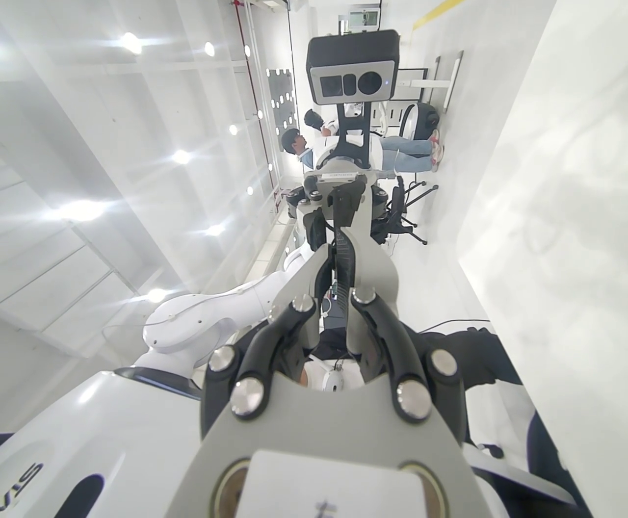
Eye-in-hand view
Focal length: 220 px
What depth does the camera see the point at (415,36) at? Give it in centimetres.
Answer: 335.1 centimetres or so.
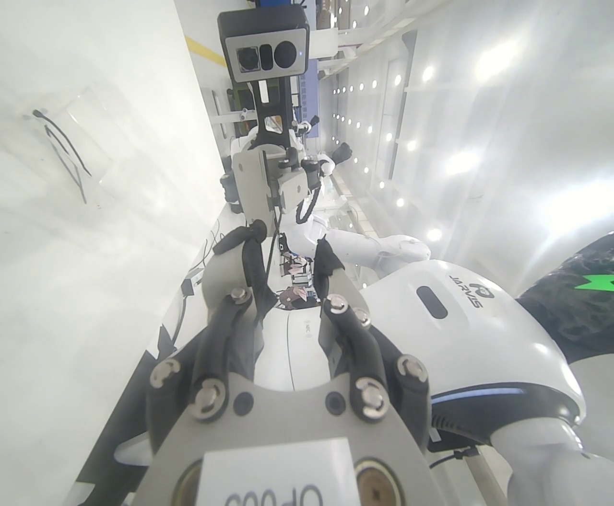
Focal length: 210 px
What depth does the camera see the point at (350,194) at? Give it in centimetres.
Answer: 651.3 centimetres or so.
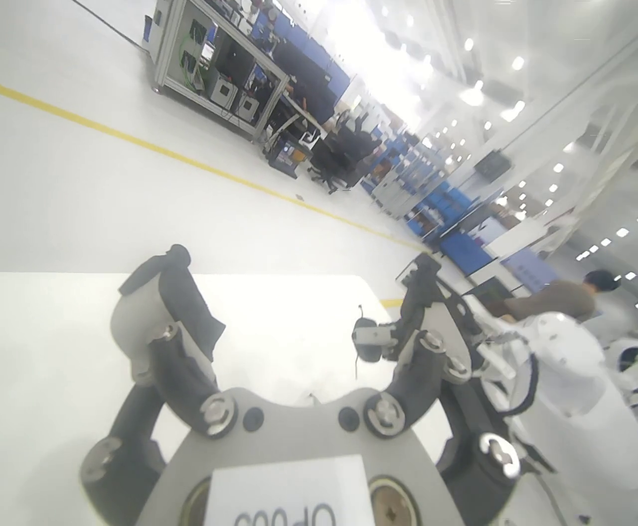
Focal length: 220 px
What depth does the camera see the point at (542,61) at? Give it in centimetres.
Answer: 404.7 centimetres or so.
